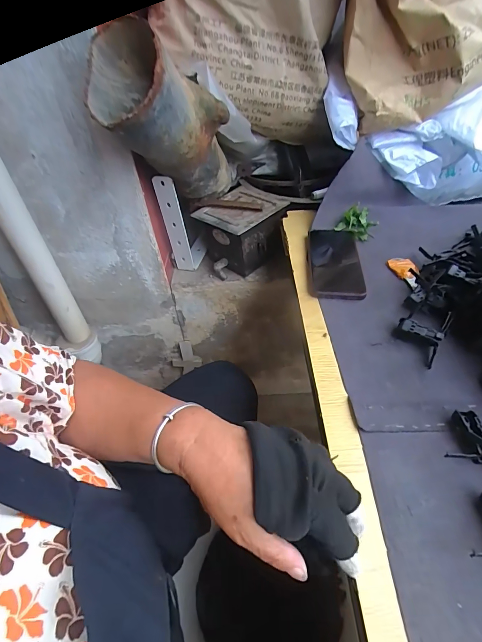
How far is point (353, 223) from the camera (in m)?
0.581
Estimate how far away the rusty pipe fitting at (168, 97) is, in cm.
51.4
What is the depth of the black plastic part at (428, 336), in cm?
41.4
